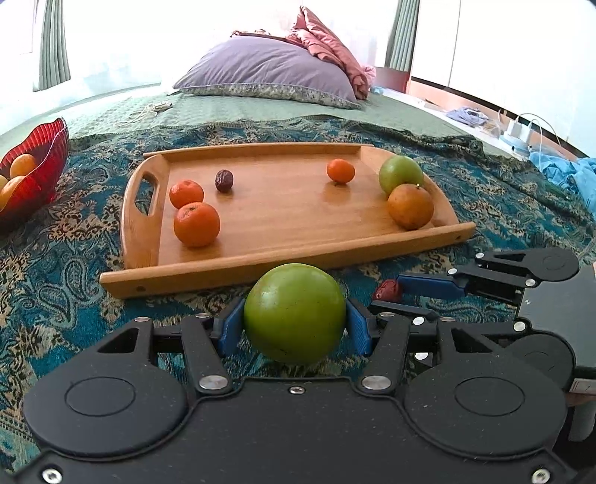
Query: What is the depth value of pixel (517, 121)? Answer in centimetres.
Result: Approximately 75.5 cm.
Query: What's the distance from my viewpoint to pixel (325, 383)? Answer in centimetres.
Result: Approximately 6.1 cm.
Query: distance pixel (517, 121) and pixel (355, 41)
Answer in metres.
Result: Approximately 1.172 m.
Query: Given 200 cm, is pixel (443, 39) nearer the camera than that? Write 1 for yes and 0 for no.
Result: 1
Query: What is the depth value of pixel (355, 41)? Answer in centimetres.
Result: Approximately 145.2 cm.
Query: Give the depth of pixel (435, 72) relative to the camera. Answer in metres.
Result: Approximately 1.294 m.
